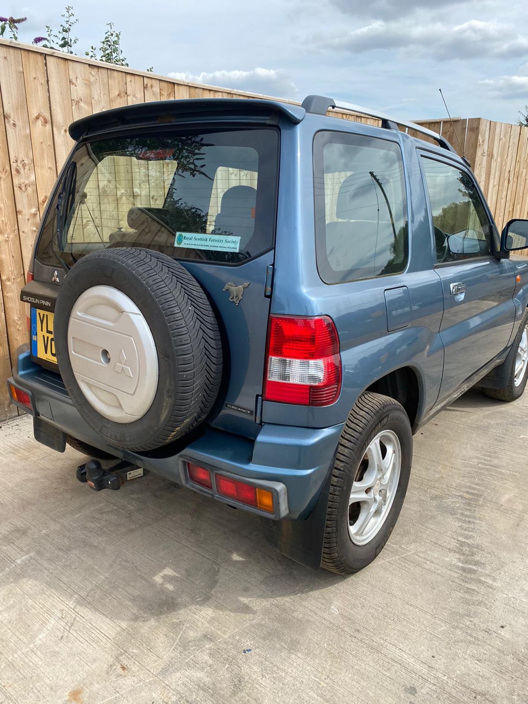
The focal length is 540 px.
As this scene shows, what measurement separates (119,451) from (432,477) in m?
2.01

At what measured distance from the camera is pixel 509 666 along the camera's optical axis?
2002mm

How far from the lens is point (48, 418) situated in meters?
2.62

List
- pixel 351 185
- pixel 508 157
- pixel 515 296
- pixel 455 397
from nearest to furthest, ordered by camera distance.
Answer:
pixel 351 185 < pixel 455 397 < pixel 515 296 < pixel 508 157

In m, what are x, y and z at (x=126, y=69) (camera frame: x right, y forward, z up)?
(-1.13, 4.39, 2.31)

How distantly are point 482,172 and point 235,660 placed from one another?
24.7ft

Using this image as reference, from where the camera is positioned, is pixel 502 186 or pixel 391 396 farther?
pixel 502 186

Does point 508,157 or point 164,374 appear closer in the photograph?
point 164,374

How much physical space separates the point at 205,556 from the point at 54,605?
0.68 m

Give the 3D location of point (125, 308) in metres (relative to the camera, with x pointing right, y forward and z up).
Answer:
(-0.49, 1.90, 0.16)

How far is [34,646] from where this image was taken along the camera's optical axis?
205cm

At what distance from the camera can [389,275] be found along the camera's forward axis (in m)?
2.41

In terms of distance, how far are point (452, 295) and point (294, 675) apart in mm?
1978

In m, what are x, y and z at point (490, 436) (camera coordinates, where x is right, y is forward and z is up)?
(1.69, 3.99, -0.63)

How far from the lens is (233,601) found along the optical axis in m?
2.29

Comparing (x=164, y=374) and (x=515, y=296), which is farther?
(x=515, y=296)

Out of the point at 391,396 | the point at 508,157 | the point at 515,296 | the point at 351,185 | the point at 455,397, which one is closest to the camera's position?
the point at 351,185

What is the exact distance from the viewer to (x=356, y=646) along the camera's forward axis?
6.80 feet

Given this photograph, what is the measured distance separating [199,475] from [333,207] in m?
1.16

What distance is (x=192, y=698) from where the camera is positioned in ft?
6.04

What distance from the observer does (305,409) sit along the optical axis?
1.92 meters

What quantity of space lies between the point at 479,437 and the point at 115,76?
4026 millimetres

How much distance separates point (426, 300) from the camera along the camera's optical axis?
103 inches
